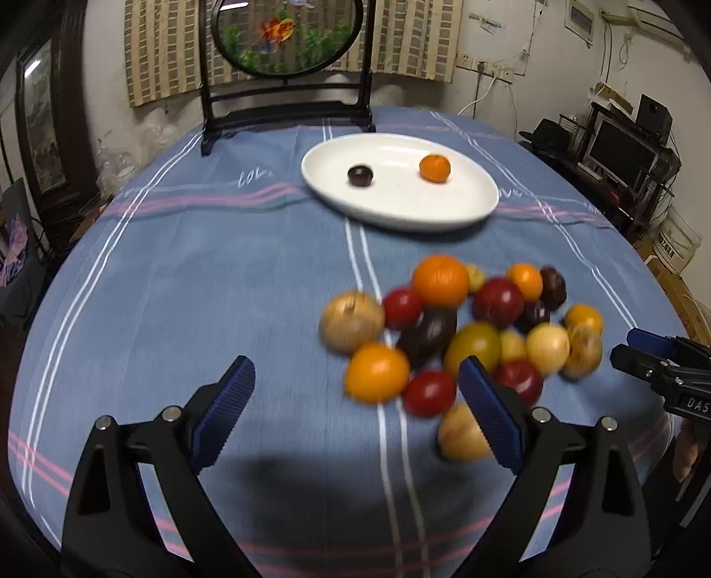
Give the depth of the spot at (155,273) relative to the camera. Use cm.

About 21.9 cm from the camera.

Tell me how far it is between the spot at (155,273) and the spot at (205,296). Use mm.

Roughly 77 mm in a straight line.

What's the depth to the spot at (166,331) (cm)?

It's roughly 17.9 cm from the lens.

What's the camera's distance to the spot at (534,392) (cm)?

It's 13.1 cm away.

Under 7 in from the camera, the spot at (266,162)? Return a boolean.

False

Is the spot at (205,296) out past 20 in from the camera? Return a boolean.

False

